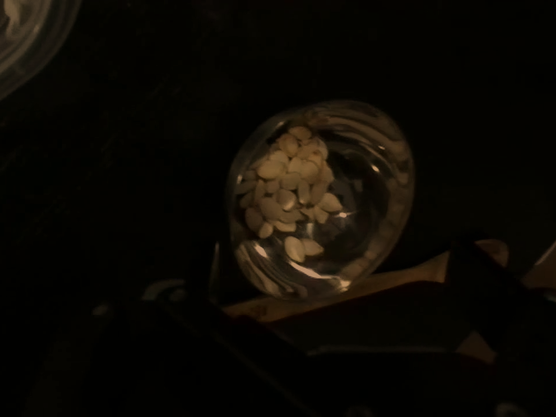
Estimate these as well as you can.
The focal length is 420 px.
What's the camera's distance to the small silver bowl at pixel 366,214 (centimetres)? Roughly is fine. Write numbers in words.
Twenty-eight centimetres.

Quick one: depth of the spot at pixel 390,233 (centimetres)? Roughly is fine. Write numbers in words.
Twenty-seven centimetres.

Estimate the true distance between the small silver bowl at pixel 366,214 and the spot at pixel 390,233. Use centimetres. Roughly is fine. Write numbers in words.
Two centimetres.

